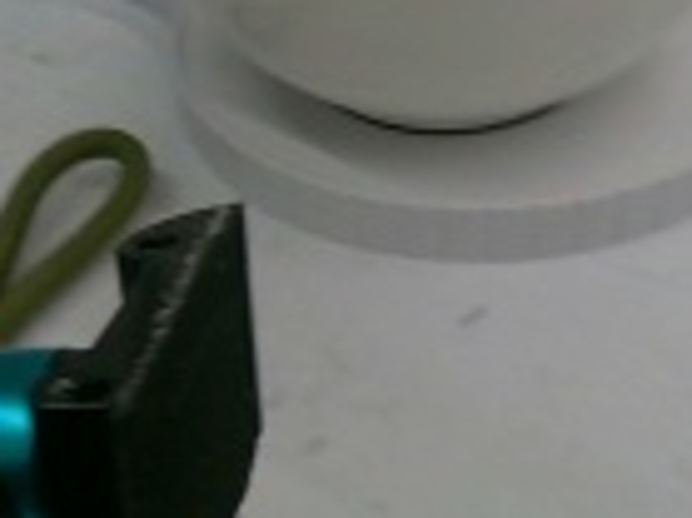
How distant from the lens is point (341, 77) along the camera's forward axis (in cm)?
23.2

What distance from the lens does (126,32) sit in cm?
33.2

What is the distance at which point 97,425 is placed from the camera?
7.8 cm

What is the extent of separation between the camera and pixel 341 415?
0.212m

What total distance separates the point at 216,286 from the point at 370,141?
0.160m

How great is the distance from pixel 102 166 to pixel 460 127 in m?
0.094

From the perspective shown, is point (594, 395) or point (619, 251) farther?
point (619, 251)

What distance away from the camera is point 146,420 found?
0.270 feet

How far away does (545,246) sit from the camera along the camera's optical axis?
0.239m

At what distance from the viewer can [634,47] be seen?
0.760 ft

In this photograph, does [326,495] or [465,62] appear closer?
[326,495]

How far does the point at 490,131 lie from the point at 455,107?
0.083 feet

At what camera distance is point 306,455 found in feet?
0.677

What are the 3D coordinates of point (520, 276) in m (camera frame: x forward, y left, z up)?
(0.237, -0.039, -0.004)

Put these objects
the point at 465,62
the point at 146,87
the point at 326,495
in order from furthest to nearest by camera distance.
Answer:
the point at 146,87, the point at 465,62, the point at 326,495

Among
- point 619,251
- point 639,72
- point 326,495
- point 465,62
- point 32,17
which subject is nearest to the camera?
point 326,495

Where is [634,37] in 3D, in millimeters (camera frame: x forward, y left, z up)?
(227, -61, 46)

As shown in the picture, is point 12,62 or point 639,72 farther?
point 12,62

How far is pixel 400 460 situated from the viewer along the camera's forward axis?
202 millimetres

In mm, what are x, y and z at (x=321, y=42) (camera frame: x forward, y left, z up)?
(223, 4, 43)

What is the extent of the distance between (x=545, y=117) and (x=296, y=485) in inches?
4.37

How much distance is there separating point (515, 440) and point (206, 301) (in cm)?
11.9
